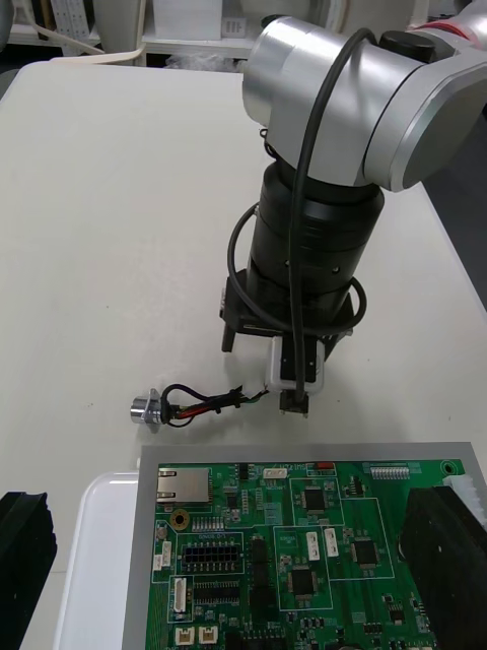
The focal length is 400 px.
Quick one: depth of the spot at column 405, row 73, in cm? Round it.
Roughly 21 cm.
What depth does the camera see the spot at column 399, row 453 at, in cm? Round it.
That's 22 cm.
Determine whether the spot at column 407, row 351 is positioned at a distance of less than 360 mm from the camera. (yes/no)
no
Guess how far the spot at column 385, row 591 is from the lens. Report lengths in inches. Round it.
Somewhere near 7 in.
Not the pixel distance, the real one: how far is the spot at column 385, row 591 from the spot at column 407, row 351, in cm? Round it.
My estimate is 32 cm.
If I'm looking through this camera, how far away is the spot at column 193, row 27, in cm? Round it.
212 cm or so.
